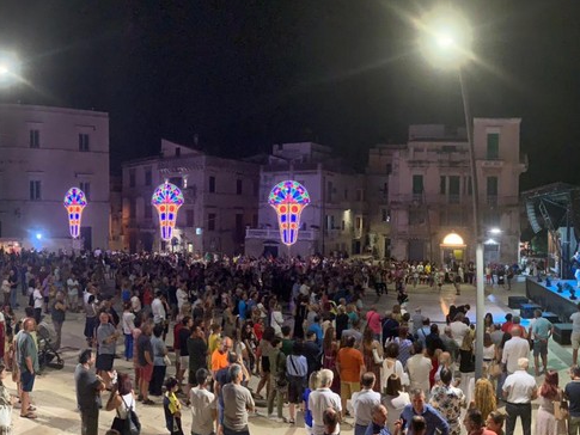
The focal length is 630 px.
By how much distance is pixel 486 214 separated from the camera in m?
43.6

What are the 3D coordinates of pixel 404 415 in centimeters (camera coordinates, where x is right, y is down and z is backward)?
(124, 215, -693)

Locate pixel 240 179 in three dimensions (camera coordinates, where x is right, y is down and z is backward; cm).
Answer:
(-394, -300, -5044)

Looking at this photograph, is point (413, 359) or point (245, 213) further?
point (245, 213)

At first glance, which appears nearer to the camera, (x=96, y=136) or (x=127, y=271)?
(x=127, y=271)

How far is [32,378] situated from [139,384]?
6.57 feet

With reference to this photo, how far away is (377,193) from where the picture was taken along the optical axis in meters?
53.1

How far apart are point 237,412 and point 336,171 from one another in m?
42.6

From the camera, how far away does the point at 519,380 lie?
8.15 meters

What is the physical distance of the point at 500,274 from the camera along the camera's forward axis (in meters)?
32.8

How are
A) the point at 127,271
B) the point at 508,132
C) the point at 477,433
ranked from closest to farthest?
the point at 477,433 → the point at 127,271 → the point at 508,132

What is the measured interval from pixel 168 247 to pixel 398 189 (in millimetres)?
17312

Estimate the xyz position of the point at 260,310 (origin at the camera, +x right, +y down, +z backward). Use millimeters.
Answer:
(-665, 2042, -13892)

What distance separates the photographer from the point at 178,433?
781 cm

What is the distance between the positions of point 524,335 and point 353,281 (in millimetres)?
11109

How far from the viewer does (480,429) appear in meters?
5.77

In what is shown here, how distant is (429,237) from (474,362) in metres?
34.0

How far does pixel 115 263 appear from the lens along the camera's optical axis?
2810cm

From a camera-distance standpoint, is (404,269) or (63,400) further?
(404,269)

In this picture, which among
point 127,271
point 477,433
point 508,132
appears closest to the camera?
point 477,433

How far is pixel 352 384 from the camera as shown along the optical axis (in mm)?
9557

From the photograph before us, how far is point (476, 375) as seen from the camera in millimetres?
10130

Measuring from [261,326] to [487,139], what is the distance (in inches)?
1371
